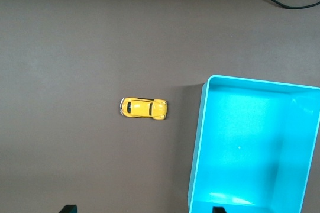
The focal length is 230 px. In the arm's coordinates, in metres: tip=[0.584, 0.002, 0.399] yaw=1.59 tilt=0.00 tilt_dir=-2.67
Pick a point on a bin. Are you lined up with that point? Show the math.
Bin: pixel (199, 145)
Spot straight below the gripper: (156, 133)
Offset right in the picture ≈ 0.090 m
Offset up in the picture ≈ -0.011 m
Picture right, in the arm's axes = (cos(yaw), sin(yaw)) = (cos(1.59), sin(1.59)) = (-0.019, 1.000)
Picture up, in the arm's axes = (-sin(yaw), cos(yaw)) = (-1.000, -0.019)
Move = offset right · picture right + offset up · picture up = 0.090 · (-0.019, 1.000) + (-0.011) · (-1.000, -0.019) = (0.009, 0.090) m
Goal = tip + move = (0.584, 0.002) + (0.009, 0.090) = (0.593, 0.092) m
Distance to move = √(0.009² + 0.090²) = 0.090 m
Lined up (within 0.02 m)? 0.090 ≥ 0.02, so no
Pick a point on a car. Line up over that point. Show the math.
Car: pixel (143, 107)
Spot straight below the gripper: (156, 133)
Offset right in the picture ≈ -0.028 m
Offset up in the picture ≈ 0.066 m
Picture right, in the arm's axes = (cos(yaw), sin(yaw)) = (cos(1.59), sin(1.59)) = (-0.019, 1.000)
Picture up, in the arm's axes = (-sin(yaw), cos(yaw)) = (-1.000, -0.019)
Move = offset right · picture right + offset up · picture up = -0.028 · (-0.019, 1.000) + 0.066 · (-1.000, -0.019) = (-0.065, -0.029) m
Goal = tip + move = (0.584, 0.002) + (-0.065, -0.029) = (0.519, -0.027) m
Distance to move = √((-0.065)² + (-0.029)²) = 0.071 m
Lined up to begin with (within 0.02 m)? 0.071 ≥ 0.02, so no
